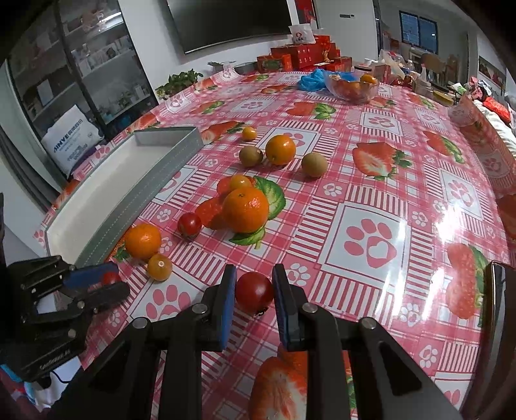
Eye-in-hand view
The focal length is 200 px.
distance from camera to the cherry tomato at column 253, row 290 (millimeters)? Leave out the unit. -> 111
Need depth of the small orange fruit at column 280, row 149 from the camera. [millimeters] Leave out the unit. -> 200
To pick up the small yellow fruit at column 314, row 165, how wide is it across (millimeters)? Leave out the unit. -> 27
